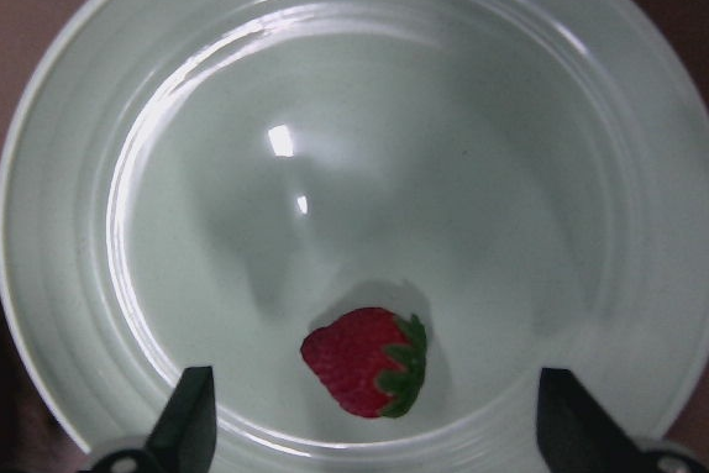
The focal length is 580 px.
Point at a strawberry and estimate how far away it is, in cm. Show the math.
Pixel: (367, 357)
Edges: (306, 363), (425, 363)
Size in the image = 425 - 306 = 119 px
Physical size ≈ 3.6 cm
Depth = focal length × physical size / size in the image = 580 × 3.6 / 119 = 17.5 cm
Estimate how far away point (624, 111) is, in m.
0.147
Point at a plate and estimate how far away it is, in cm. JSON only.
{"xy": [320, 110], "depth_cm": 16.2}
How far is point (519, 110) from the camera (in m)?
0.155
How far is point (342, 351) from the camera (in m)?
0.166
